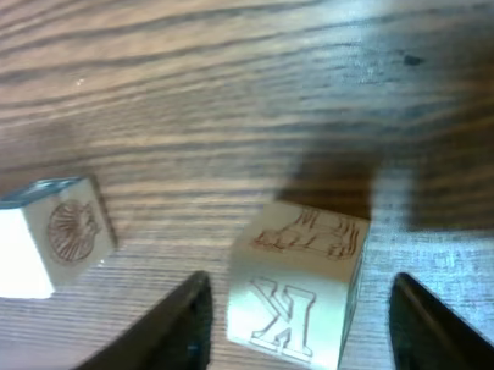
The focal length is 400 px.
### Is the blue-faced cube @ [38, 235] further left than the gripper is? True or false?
True

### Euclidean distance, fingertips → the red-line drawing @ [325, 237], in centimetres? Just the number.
1.6

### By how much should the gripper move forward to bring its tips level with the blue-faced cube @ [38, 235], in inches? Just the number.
1.1

